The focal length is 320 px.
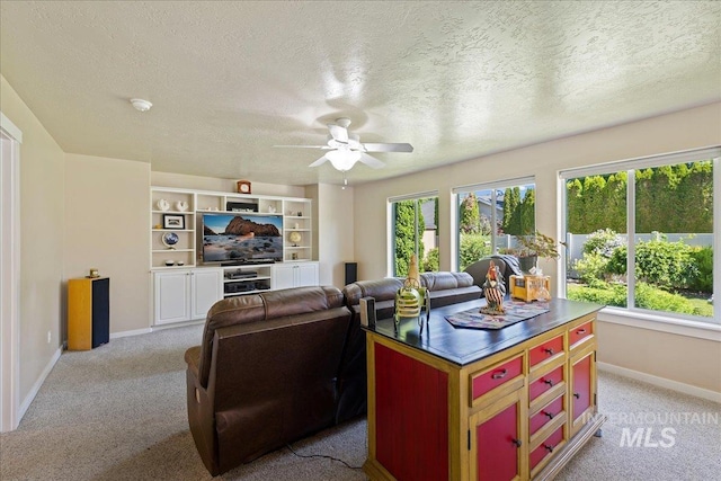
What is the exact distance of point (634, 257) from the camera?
328 centimetres

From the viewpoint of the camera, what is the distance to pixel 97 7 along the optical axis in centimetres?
153

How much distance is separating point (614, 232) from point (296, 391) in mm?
3590

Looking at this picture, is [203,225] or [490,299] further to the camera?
[203,225]

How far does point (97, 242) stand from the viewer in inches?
171

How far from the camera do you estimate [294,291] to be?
79.9 inches

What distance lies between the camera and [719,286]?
9.09ft

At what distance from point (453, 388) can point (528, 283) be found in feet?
4.96

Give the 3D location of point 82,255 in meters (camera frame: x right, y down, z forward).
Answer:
(-3.70, 0.20, 4.25)

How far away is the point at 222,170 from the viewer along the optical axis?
525 centimetres

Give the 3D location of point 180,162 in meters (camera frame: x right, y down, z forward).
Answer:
(-2.64, -1.14, 4.69)

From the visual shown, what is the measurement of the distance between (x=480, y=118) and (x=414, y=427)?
268 cm

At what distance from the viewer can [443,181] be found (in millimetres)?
5094

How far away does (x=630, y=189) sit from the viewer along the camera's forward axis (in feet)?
10.8

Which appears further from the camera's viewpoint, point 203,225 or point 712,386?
point 203,225

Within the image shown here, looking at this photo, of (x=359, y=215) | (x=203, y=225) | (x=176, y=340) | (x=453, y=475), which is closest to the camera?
(x=453, y=475)

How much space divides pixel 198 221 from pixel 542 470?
5598 millimetres

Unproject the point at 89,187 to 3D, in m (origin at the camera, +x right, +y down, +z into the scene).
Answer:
(-3.64, -0.71, 4.29)

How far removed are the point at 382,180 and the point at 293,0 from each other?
4.87 metres

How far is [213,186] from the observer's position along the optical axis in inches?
232

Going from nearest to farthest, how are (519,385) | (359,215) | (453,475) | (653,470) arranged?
(453,475) → (519,385) → (653,470) → (359,215)

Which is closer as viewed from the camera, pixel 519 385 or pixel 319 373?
pixel 519 385

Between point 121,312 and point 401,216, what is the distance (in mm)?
4707
